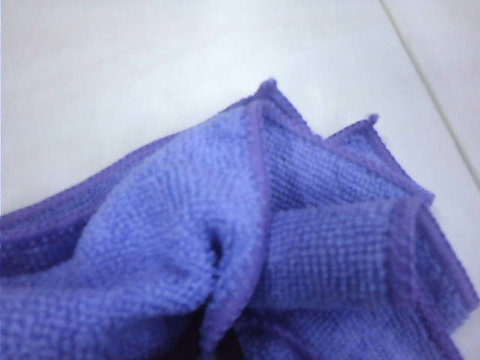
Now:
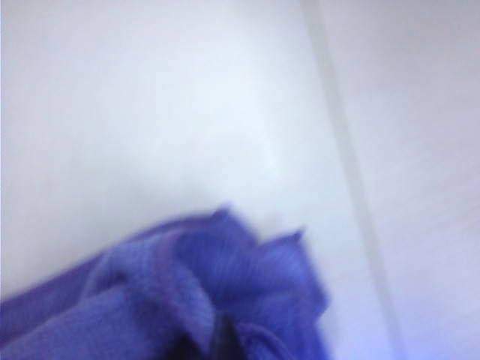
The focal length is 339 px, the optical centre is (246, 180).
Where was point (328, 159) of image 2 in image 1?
out of view
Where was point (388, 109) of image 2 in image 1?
out of view
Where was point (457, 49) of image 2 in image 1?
out of view
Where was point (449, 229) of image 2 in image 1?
out of view
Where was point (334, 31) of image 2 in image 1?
out of view
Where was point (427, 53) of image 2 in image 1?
out of view
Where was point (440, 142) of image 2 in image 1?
out of view
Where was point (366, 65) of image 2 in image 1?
out of view
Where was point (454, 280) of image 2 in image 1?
out of view
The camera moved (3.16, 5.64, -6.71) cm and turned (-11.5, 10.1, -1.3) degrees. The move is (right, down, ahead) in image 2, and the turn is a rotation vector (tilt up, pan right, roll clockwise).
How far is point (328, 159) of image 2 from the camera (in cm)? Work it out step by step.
Match in image 1: out of view, so can't triangulate
Estimated depth ≈ 20.2 cm
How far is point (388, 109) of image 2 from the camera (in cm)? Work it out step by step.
Match in image 1: out of view, so can't triangulate
Estimated depth ≈ 22.0 cm
